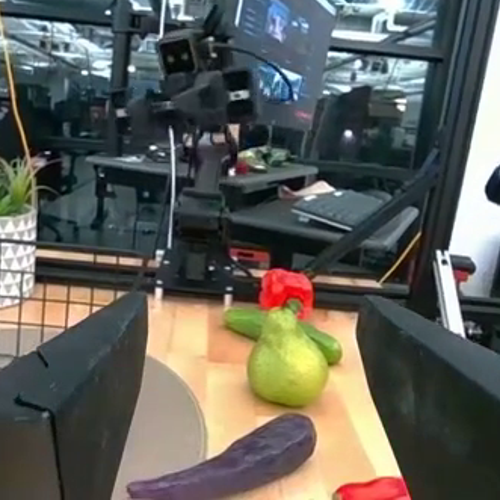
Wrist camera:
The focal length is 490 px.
Query: How must the red chili seen at (286,286) translate in the camera frame (left/right, up/down, forward/back) to arrive where the cucumber seen at (242,319) is? [cm] Use signs: + is right and down and forward.
Result: (-6.5, +3.9, -4.4)
Query: Is the width of the green pear greater than 20 cm?
Result: No.
Query: camera frame: the location of the green pear seen at (286,363) relative to the cucumber seen at (242,319), as left/right, up/down, forward/back distances? [cm] Positive means right and down and forward.
Result: (+3.4, +1.6, -15.9)
